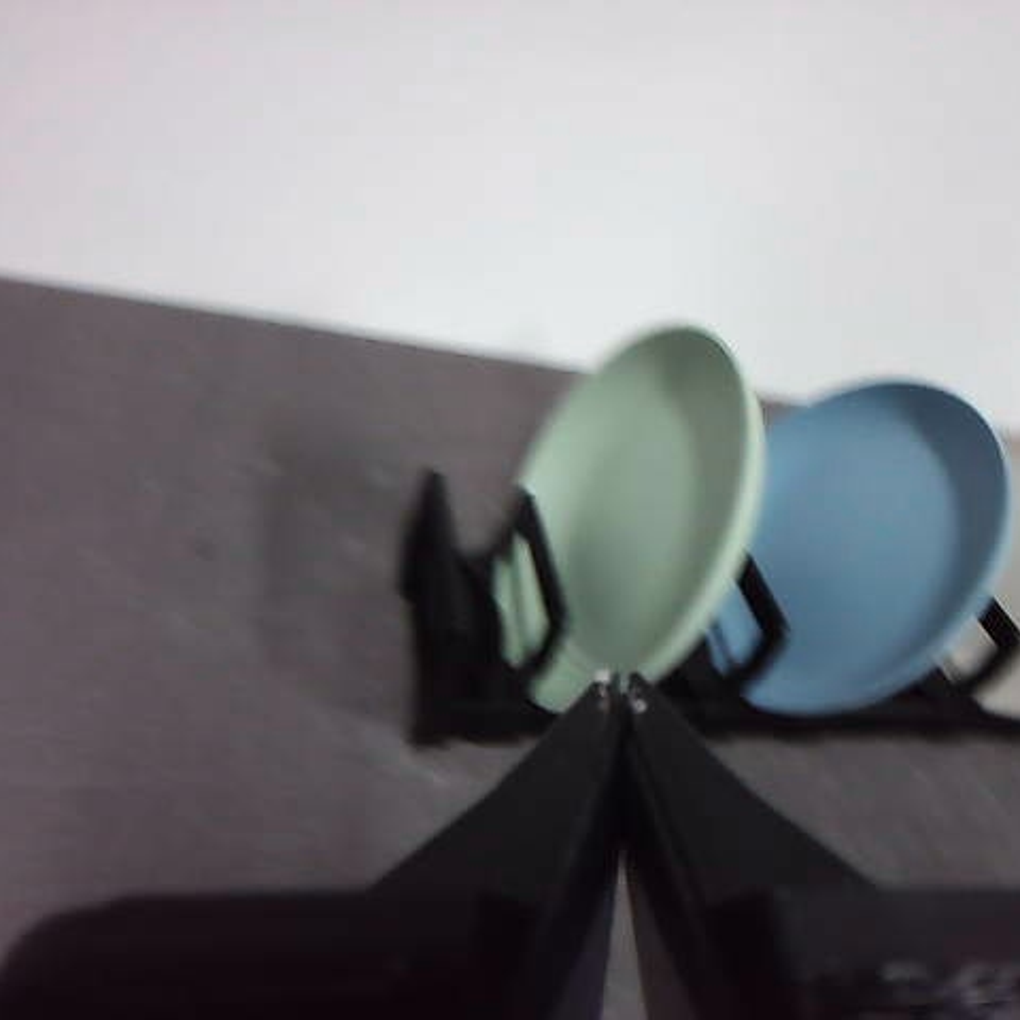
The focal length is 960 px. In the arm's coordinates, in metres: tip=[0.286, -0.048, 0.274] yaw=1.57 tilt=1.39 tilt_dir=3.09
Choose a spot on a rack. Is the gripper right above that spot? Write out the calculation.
Rack: at (457, 640)
Spot straight below the gripper: below the picture
Offset right in the picture ≈ -0.017 m
Offset up in the picture ≈ 0.227 m
Picture right, in the arm's axes = (cos(yaw), sin(yaw)) = (cos(1.57), sin(1.57)) = (0.001, 1.000)
Picture up, in the arm's axes = (-sin(yaw), cos(yaw)) = (-1.000, 0.001)
Move = offset right × picture right + offset up × picture up = -0.017 × (0.001, 1.000) + 0.227 × (-1.000, 0.001) = (-0.227, -0.017) m
New position = tip + move = (0.286, -0.048) + (-0.227, -0.017) = (0.059, -0.065) m
Length of the move = √((-0.227)² + (-0.017)²) = 0.228 m
Lined up (within 0.02 m)? 0.228 ≥ 0.02, so no
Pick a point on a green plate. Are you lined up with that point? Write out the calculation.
Green plate: at (640, 500)
Spot straight below the gripper: below the picture
Offset right in the picture ≈ 0.058 m
Offset up in the picture ≈ 0.337 m
Picture right, in the arm's axes = (cos(yaw), sin(yaw)) = (cos(1.57), sin(1.57)) = (0.001, 1.000)
Picture up, in the arm's axes = (-sin(yaw), cos(yaw)) = (-1.000, 0.001)
Move = offset right × picture right + offset up × picture up = 0.058 × (0.001, 1.000) + 0.337 × (-1.000, 0.001) = (-0.337, 0.058) m
New position = tip + move = (0.286, -0.048) + (-0.337, 0.058) = (-0.051, 0.010) m
Length of the move = √((-0.337)² + 0.058²) = 0.342 m
Lined up (within 0.02 m)? 0.342 ≥ 0.02, so no
